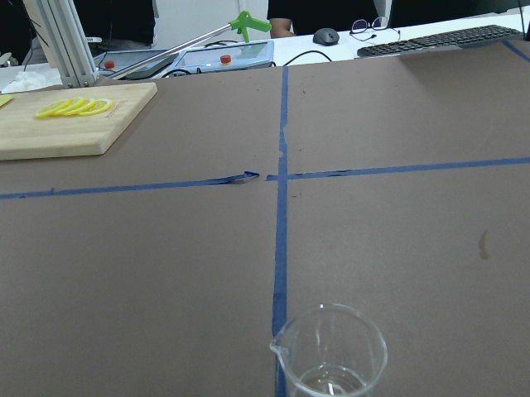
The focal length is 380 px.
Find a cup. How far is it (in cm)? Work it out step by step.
Pixel: (330, 349)
Edge pixels: (272, 350), (386, 350)
Span in pixels = 386 - 272 = 114 px
Actual span ≈ 7.2 cm
Depth = focal length · actual span / span in pixels = 380 · 7.2 / 114 = 24.0 cm
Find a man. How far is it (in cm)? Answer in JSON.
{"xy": [304, 16], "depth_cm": 159.7}
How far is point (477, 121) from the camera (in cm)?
47.4
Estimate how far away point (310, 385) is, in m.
0.226
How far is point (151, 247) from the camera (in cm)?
34.2
